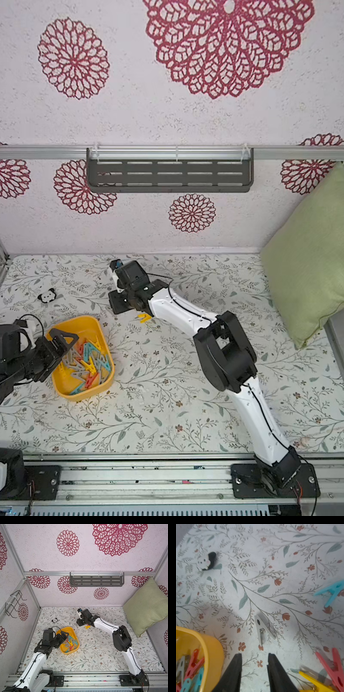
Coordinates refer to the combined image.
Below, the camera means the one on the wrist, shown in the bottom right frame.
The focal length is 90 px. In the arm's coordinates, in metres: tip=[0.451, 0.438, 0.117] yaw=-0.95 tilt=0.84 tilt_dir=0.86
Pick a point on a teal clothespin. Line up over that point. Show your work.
Teal clothespin: at (332, 592)
Going straight down, the gripper lands at: (266, 652)
Error right in the image ≈ 0.124 m
Error up in the image ≈ 0.098 m
Image right, in the arm's axes = (cos(yaw), sin(yaw)) = (cos(-0.95), sin(-0.95)) = (0.582, -0.813)
Image up, in the arm's axes = (-sin(yaw), cos(yaw)) = (0.813, 0.582)
Move = error right * image right + error up * image up = 0.124 * (0.582, -0.813) + 0.098 * (0.813, 0.582) = (0.152, -0.044) m
Target = tip + move = (0.451, 0.438) + (0.152, -0.044) = (0.603, 0.394) m
Distance to move = sqrt(0.152^2 + (-0.044)^2) = 0.158 m
Lined up before the move (within 0.02 m)? 0.158 >= 0.02, so no
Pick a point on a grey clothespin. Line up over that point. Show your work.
Grey clothespin: at (263, 628)
Going straight down, the gripper lands at: (266, 652)
Error right in the image ≈ -0.005 m
Error up in the image ≈ 0.041 m
Image right, in the arm's axes = (cos(yaw), sin(yaw)) = (cos(-0.95), sin(-0.95)) = (0.582, -0.813)
Image up, in the arm's axes = (-sin(yaw), cos(yaw)) = (0.813, 0.582)
Move = error right * image right + error up * image up = -0.005 * (0.582, -0.813) + 0.041 * (0.813, 0.582) = (0.030, 0.028) m
Target = tip + move = (0.451, 0.438) + (0.030, 0.028) = (0.481, 0.466) m
Distance to move = sqrt(0.030^2 + 0.028^2) = 0.041 m
Lined up before the move (within 0.02 m)? 0.041 >= 0.02, so no
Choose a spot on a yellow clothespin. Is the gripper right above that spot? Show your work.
Yellow clothespin: at (314, 682)
Going straight down, the gripper lands at: (266, 652)
Error right in the image ≈ 0.073 m
Error up in the image ≈ -0.036 m
Image right, in the arm's axes = (cos(yaw), sin(yaw)) = (cos(-0.95), sin(-0.95)) = (0.582, -0.813)
Image up, in the arm's axes = (-sin(yaw), cos(yaw)) = (0.813, 0.582)
Move = error right * image right + error up * image up = 0.073 * (0.582, -0.813) + (-0.036) * (0.813, 0.582) = (0.013, -0.080) m
Target = tip + move = (0.451, 0.438) + (0.013, -0.080) = (0.464, 0.358) m
Distance to move = sqrt(0.013^2 + (-0.080)^2) = 0.081 m
Lined up (within 0.02 m)? 0.081 >= 0.02, so no
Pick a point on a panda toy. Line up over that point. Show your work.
Panda toy: at (206, 561)
Going straight down, the gripper lands at: (266, 652)
Error right in the image ≈ -0.149 m
Error up in the image ≈ 0.204 m
Image right, in the arm's axes = (cos(yaw), sin(yaw)) = (cos(-0.95), sin(-0.95)) = (0.582, -0.813)
Image up, in the arm's axes = (-sin(yaw), cos(yaw)) = (0.813, 0.582)
Move = error right * image right + error up * image up = -0.149 * (0.582, -0.813) + 0.204 * (0.813, 0.582) = (0.079, 0.240) m
Target = tip + move = (0.451, 0.438) + (0.079, 0.240) = (0.530, 0.678) m
Distance to move = sqrt(0.079^2 + 0.240^2) = 0.253 m
Lined up before the move (within 0.02 m)? 0.253 >= 0.02, so no
